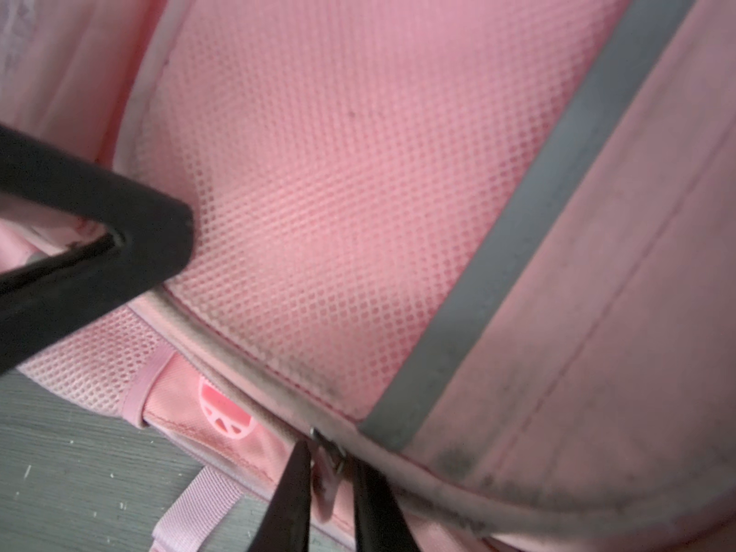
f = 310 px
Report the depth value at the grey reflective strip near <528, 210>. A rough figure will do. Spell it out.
seven centimetres
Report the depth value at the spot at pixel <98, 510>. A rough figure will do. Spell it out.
seventeen centimetres
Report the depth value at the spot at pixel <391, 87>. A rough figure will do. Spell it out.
seven centimetres
